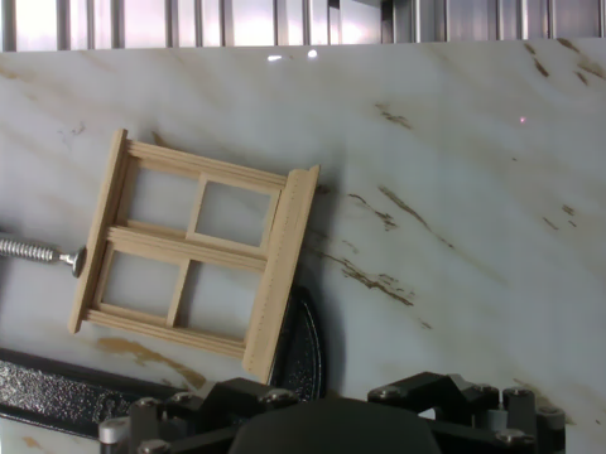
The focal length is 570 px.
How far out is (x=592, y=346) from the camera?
16.41 inches

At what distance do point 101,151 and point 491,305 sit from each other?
31.2 cm

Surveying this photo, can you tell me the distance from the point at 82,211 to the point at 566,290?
36.5 cm

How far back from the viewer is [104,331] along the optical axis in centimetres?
43.5

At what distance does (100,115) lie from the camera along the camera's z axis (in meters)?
0.434

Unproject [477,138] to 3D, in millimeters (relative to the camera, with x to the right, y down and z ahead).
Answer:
(131, -67, 420)

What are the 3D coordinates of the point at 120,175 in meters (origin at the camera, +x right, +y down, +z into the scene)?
(-0.130, -0.037, 0.418)

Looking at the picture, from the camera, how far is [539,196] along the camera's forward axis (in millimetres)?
418

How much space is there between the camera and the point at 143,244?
41.9 cm

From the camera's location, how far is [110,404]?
42.3 centimetres

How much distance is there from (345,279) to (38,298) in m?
0.226

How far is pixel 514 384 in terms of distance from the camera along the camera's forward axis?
42.0 centimetres

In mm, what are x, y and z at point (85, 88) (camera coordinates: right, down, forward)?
(-160, -102, 435)

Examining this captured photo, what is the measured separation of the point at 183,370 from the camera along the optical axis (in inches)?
17.08

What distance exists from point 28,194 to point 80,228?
0.045 metres

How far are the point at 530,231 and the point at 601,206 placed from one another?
56 mm

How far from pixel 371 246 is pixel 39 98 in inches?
10.56

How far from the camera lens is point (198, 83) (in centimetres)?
43.0
